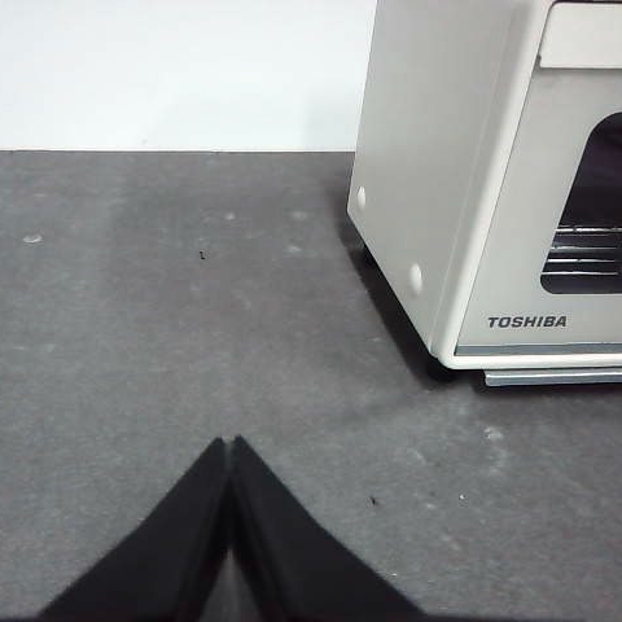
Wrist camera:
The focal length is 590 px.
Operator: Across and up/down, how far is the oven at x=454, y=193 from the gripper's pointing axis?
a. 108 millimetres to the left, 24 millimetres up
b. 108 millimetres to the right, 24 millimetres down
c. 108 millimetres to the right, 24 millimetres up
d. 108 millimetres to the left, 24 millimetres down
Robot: c. 108 millimetres to the right, 24 millimetres up
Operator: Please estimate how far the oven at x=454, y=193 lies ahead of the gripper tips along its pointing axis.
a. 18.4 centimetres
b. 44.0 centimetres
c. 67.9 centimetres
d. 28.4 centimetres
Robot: a. 18.4 centimetres
